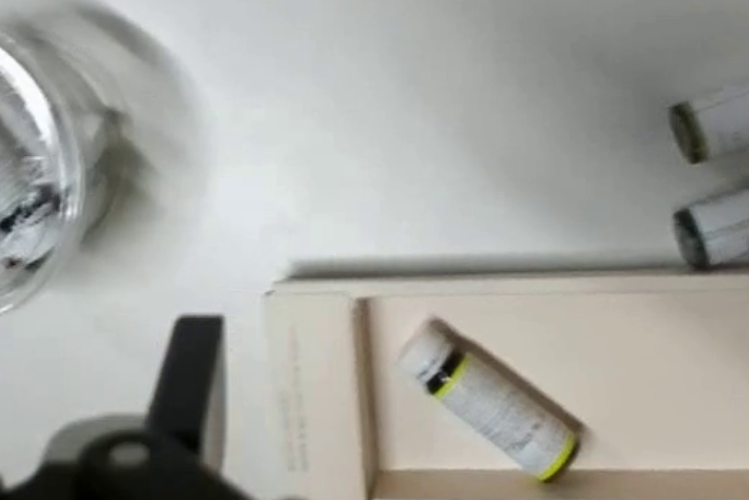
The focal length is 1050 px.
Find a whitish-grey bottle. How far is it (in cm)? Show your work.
Position in the image: (506, 413)
Opposite edges: (411, 338), (567, 463)
Size in pixels = √((567 − 411)² + (463 − 338)²) = 200 px
True size ≈ 7.9 cm
Distance = focal length × true size ÷ size in pixels = 1050 × 7.9 ÷ 200 = 41.5 cm
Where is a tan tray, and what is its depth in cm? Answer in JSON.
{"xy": [311, 393], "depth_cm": 42.2}
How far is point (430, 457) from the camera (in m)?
0.447
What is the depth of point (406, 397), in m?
0.443
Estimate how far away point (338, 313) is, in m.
0.415
